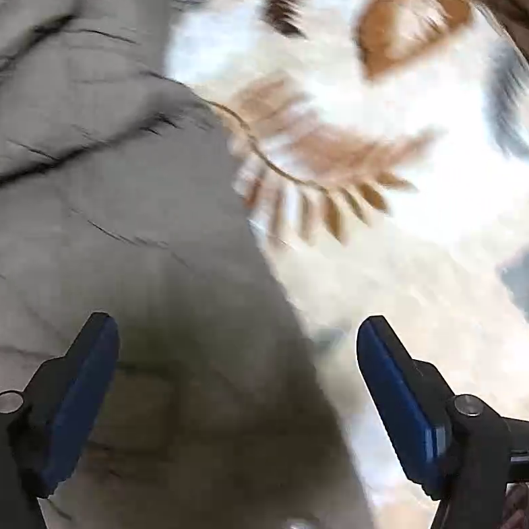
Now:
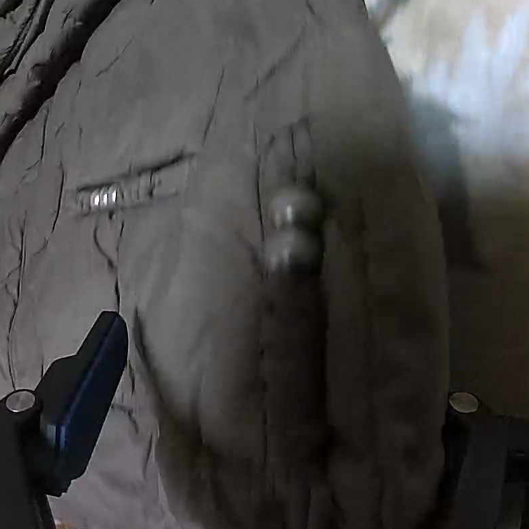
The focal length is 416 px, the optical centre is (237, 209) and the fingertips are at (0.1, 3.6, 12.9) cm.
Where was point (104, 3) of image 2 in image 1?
[6, 178]
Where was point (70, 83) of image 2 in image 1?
out of view
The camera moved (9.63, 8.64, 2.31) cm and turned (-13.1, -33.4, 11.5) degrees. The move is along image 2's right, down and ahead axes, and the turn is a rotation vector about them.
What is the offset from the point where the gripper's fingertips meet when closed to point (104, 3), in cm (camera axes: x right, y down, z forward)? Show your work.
In image 1: (6, 178)
Lens distortion: large, but it mostly cancels out here
Without the rotation = (6, 178) rotated by (13.1, 33.4, -11.5) degrees = (255, 107)
Shift in x = 255 − 104 = 151 px
Pixels from centre = 255 − 237 = 18 px
Depth = (focal length × move right − pixels from centre × move ahead) / shift = (416 × 9.63 − 18 × 2.31) / 151 = (4006.08 − 41.58) / 151 = 3964.5 / 151 = 26.3 cm
Right of the camera ≈ -9.6 cm
Down from the camera ≈ -14.9 cm
Offset = (right, down, depth) − fingertips = (-9.6, -14.9, 26.3) − (0.1, 3.6, 12.9) = (-9.7, -18.5, 13.4) cm
Between the fingers? no
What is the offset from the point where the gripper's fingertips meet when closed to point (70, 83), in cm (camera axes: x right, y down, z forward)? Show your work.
In image 1: out of view, so can't triangulate
Depth ≈ 29.7 cm
Right of the camera ≈ -13.1 cm
Down from the camera ≈ -10.0 cm
Offset = (right, down, depth) − fingertips = (-13.1, -10.0, 29.7) − (0.1, 3.6, 12.9) = (-13.2, -13.6, 16.8) cm
Between the fingers? no
